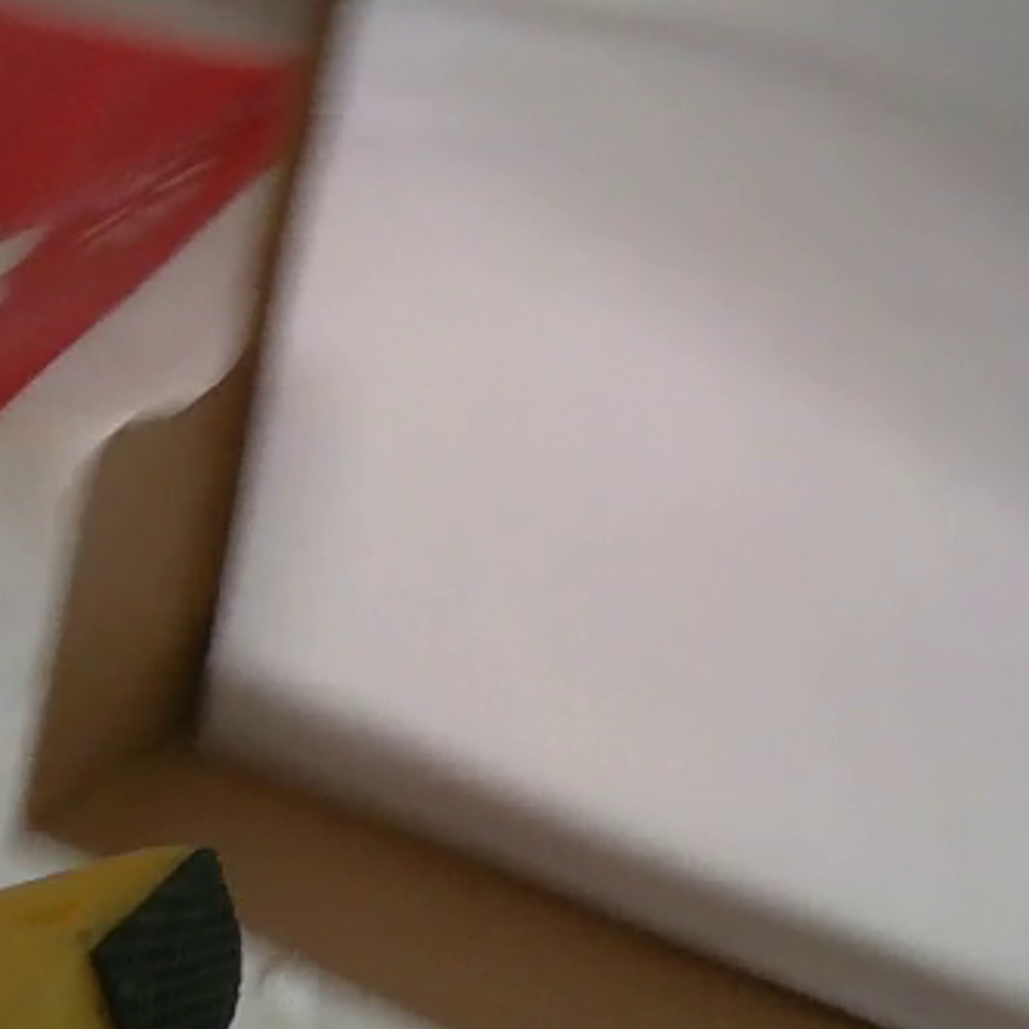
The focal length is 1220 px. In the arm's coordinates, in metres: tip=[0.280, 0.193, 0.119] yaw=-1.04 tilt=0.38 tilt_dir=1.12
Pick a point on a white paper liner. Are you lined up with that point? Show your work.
White paper liner: at (937, 375)
Where the gripper would land: (835, 571)
Gap right in the picture ≈ 0.016 m
Gap up in the picture ≈ 0.033 m
Picture right, in the arm's axes = (cos(yaw), sin(yaw)) = (cos(-1.04), sin(-1.04)) = (0.506, -0.862)
Picture up, in the arm's axes = (-sin(yaw), cos(yaw)) = (0.862, 0.506)
Move = gap right * picture right + gap up * picture up = 0.016 * (0.506, -0.862) + 0.033 * (0.862, 0.506) = (0.037, 0.003) m
Goal = tip + move = (0.280, 0.193) + (0.037, 0.003) = (0.317, 0.196) m
Length of the move = sqrt(0.037^2 + 0.003^2) = 0.037 m
Lined up (within 0.02 m)? 0.037 >= 0.02, so no
